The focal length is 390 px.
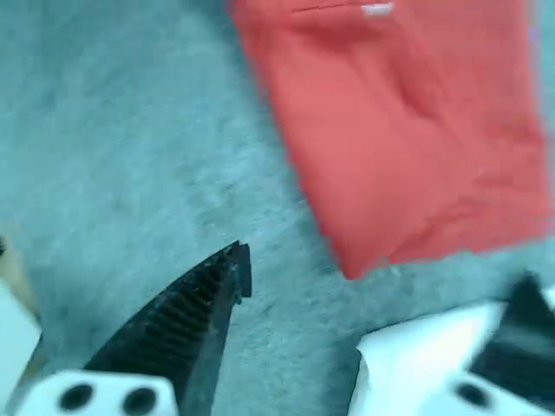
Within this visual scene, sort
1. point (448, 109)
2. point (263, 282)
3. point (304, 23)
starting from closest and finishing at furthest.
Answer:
point (304, 23)
point (448, 109)
point (263, 282)

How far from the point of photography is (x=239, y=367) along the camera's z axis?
0.244 metres

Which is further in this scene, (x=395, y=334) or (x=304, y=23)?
(x=395, y=334)

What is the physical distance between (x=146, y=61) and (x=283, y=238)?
110mm

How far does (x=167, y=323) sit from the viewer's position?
0.309 feet

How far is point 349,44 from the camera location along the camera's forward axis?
0.180 metres

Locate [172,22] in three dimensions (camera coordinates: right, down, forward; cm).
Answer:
(-4.2, -7.6, 16.6)

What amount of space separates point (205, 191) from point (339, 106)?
0.254 ft

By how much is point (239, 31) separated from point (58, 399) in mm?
151

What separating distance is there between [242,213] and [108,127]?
0.247 feet

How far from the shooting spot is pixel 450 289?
25.4 cm

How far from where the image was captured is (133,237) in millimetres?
199

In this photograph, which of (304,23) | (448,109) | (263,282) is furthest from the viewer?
(263,282)

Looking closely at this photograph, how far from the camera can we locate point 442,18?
0.184 meters

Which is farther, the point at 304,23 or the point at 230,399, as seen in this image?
the point at 230,399

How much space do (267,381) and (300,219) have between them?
0.114 m

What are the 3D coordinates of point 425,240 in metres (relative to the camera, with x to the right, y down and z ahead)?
(0.083, 0.021, 0.216)

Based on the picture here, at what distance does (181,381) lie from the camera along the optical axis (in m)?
0.079

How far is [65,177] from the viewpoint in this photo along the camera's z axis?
182mm

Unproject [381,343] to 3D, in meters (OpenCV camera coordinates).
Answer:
(0.063, 0.082, 0.231)

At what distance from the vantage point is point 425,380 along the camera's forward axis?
9.51 inches

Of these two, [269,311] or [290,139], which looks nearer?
[290,139]

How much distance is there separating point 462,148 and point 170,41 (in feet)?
0.495
